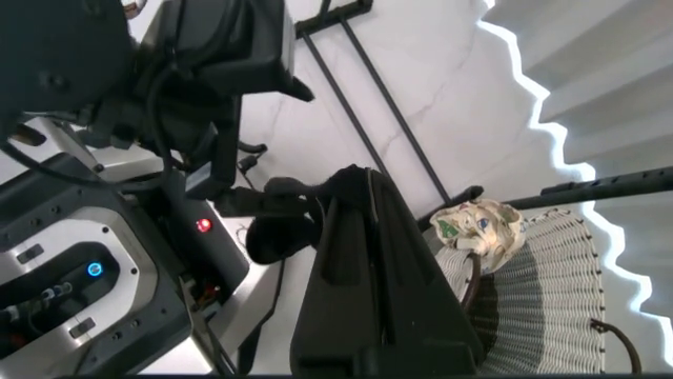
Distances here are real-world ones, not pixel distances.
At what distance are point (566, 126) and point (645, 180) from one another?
77.2 centimetres

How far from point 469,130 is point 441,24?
392mm

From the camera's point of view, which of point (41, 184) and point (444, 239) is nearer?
point (41, 184)

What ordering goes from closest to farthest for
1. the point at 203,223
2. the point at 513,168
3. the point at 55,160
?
the point at 55,160 → the point at 203,223 → the point at 513,168

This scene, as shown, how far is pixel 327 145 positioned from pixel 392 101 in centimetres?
27.2

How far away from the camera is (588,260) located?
677mm

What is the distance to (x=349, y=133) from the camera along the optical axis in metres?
1.061

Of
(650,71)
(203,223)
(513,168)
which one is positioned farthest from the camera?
(513,168)

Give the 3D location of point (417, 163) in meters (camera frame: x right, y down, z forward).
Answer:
(0.269, -0.085, 1.105)

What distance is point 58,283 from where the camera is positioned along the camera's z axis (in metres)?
0.400

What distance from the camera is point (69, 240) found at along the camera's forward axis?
1.302ft

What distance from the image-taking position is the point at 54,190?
0.406 metres

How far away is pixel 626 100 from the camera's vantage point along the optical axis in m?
0.955

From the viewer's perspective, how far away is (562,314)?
28.20 inches

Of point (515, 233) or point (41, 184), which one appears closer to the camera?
point (41, 184)

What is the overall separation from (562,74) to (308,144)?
0.863 metres

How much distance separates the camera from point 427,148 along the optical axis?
1.124m

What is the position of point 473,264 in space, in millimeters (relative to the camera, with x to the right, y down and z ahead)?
(233, 126, 569)

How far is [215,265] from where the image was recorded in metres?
0.708

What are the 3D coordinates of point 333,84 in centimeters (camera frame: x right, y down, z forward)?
(-0.4, -32.9, 106.4)

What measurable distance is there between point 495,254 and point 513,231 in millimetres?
77

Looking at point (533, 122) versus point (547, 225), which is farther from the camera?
point (533, 122)

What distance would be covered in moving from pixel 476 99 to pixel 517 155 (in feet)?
0.810
